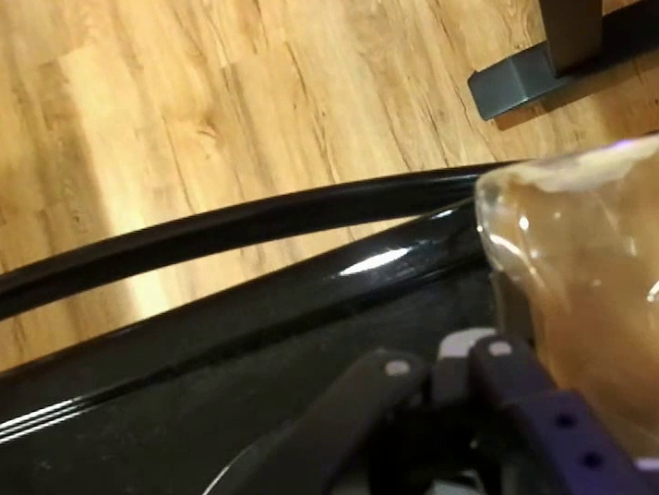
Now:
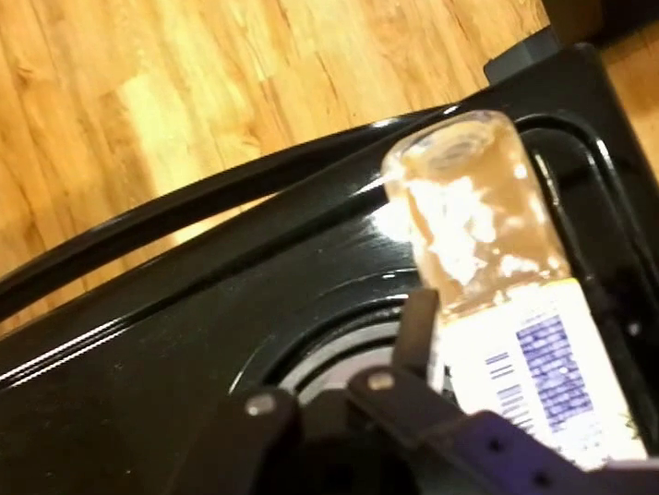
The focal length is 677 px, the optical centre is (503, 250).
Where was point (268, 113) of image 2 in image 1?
[228, 102]
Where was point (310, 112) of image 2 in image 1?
[275, 105]
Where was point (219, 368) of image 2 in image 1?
[178, 480]
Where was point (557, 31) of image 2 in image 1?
[552, 51]
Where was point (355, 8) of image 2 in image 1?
[334, 0]
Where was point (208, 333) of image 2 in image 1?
[168, 436]
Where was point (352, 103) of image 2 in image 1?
[321, 101]
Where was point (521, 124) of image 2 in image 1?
hidden
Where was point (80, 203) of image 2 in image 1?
[7, 180]
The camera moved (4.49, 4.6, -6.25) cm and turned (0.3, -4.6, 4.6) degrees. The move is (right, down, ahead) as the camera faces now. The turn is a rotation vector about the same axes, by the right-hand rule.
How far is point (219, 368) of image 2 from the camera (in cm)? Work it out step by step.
Same point in image 1: (178, 480)
Lens distortion: small
With the camera's turn undone = (178, 480) rotated by (-0.3, 4.6, -4.6) degrees = (261, 499)
Shift in y = 499 - 368 = 131 px
Pixels from centre = 499 - 250 = 249 px
Depth = (focal length * move down - pixels from centre * move ahead) / shift = (677 * 4.6 - 249 * (-6.25)) / 131 = (3114.2 - (-1556.25)) / 131 = 4670.45 / 131 = 35.7 cm
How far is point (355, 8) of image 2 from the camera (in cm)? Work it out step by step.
Same point in image 1: (334, 0)
Lens distortion: small
With the camera's turn undone = (334, 0) rotated by (-0.3, 4.6, -4.6) degrees = (372, 20)
Shift in x = 372 - 355 = 17 px
Pixels from centre = 372 - 503 = -131 px
Depth = (focal length * move right - pixels from centre * move ahead) / shift = (677 * 4.49 - (-131) * (-6.25)) / 17 = (3039.73 - 818.75) / 17 = 2220.98 / 17 = 130.6 cm
